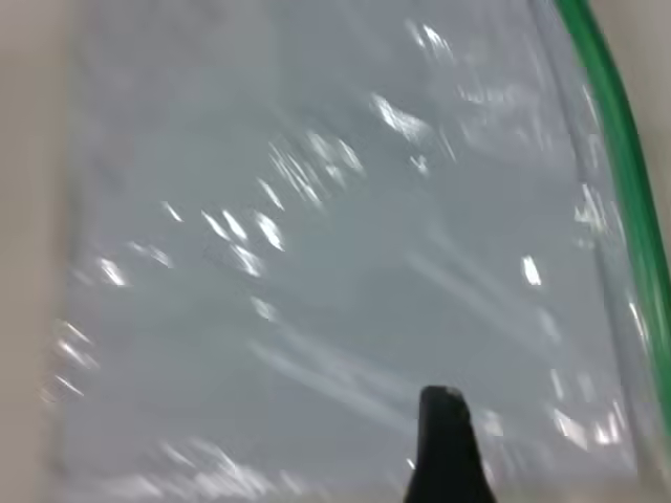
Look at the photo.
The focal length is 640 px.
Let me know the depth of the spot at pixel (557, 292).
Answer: 0.214 metres
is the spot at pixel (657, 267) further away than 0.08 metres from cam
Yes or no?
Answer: yes
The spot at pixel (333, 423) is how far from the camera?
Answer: 0.227 metres
